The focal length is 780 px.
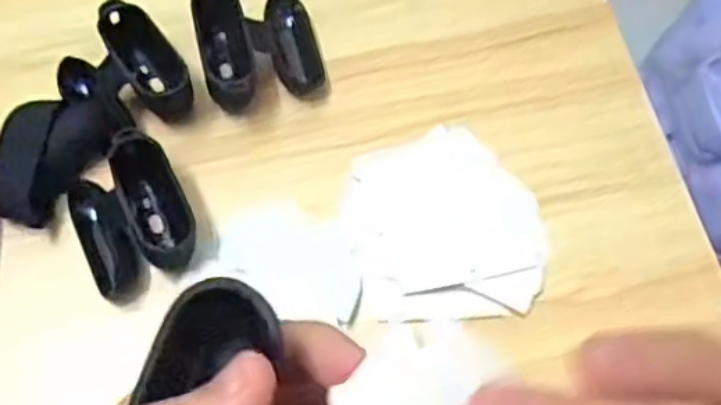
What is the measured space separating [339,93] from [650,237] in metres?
0.179

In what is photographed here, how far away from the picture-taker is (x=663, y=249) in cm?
39.2

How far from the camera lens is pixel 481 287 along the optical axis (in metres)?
0.376

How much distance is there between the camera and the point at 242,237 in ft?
1.269

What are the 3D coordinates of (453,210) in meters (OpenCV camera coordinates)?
(0.048, 0.004, 0.399)

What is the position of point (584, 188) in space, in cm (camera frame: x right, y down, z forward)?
(11.5, -0.7, 40.5)

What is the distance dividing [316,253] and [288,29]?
0.429 feet

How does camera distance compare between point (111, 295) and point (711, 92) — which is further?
point (711, 92)

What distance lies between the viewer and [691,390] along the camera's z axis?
0.127m

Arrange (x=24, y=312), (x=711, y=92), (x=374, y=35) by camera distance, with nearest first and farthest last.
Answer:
(x=24, y=312) < (x=374, y=35) < (x=711, y=92)

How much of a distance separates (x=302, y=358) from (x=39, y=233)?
0.892ft

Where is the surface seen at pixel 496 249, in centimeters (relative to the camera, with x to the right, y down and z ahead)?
(6.7, 2.3, 38.3)

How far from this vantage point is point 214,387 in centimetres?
13.7

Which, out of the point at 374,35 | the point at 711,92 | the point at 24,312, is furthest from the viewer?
the point at 711,92

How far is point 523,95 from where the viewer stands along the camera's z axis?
0.426m

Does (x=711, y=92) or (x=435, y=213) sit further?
(x=711, y=92)

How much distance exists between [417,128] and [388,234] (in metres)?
0.066

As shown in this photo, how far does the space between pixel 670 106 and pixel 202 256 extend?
465 mm

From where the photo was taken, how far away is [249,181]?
40.6 centimetres

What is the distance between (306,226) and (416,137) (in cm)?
7.9

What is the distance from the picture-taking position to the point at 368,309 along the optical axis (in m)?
0.372

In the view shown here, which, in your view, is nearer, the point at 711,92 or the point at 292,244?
the point at 292,244

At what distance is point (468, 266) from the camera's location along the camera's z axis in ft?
1.239
